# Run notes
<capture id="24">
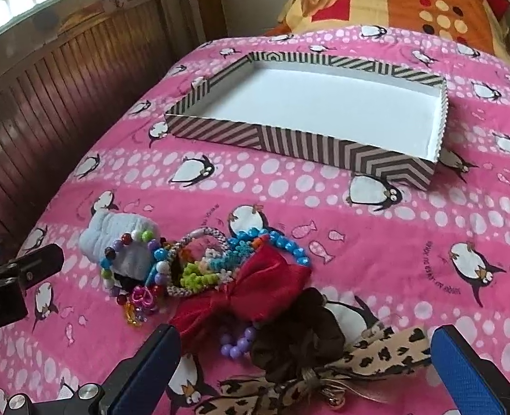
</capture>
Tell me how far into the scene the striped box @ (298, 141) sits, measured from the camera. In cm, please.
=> I'd estimate 28.8 centimeters.
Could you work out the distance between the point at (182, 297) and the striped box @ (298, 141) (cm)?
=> Roughly 18.1 centimeters in a straight line.
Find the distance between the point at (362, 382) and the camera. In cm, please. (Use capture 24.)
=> Roughly 13.9 centimeters.
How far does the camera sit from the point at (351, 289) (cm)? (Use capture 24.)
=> It's roughly 20.0 centimeters from the lens.
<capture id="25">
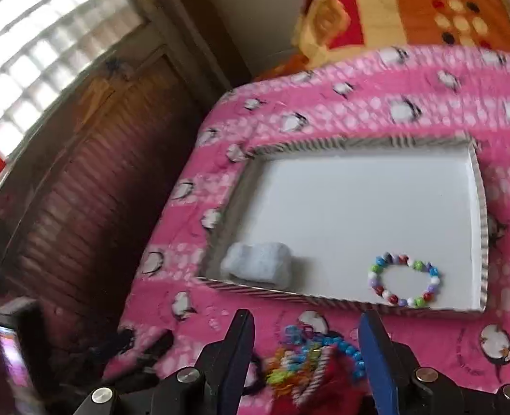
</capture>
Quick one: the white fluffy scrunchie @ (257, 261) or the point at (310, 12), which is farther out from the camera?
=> The point at (310, 12) is further.
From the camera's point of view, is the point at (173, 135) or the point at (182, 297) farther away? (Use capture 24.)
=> The point at (173, 135) is further away.
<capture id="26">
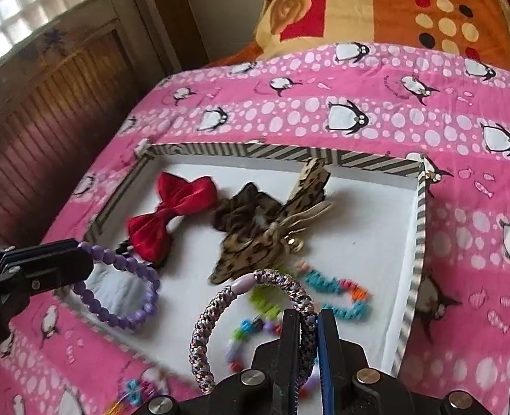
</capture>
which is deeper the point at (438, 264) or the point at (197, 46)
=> The point at (197, 46) sits farther back.
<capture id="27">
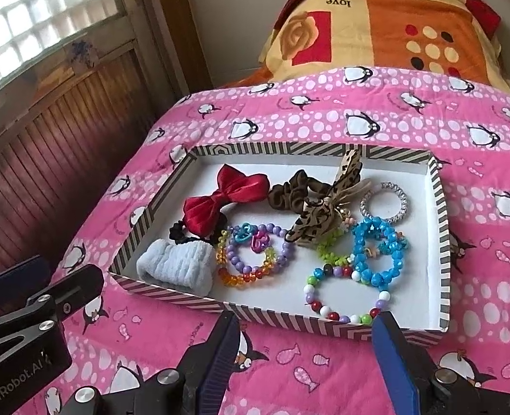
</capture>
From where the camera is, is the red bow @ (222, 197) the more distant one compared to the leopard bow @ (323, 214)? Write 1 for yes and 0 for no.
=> 1
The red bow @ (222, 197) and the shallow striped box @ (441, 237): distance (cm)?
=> The distance is about 23.9 centimeters.
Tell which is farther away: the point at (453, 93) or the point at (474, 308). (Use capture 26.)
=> I'd go with the point at (453, 93).
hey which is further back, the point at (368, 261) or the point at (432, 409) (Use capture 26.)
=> The point at (368, 261) is further.
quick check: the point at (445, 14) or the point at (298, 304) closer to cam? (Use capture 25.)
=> The point at (298, 304) is closer to the camera.
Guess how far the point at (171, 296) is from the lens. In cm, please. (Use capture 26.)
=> 25.7 centimeters.
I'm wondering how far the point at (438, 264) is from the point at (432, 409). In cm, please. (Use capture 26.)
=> Looks like 18.0 centimeters.
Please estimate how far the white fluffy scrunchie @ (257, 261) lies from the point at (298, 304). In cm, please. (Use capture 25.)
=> The distance is about 6.7 centimeters.
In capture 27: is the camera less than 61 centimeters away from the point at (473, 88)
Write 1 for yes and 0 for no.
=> 1
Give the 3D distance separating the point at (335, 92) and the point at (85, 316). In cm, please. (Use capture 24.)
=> Straight line: 41.3 centimeters.
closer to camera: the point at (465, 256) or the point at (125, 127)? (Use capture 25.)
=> It's the point at (465, 256).
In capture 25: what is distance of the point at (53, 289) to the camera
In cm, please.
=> 44.1 centimeters.
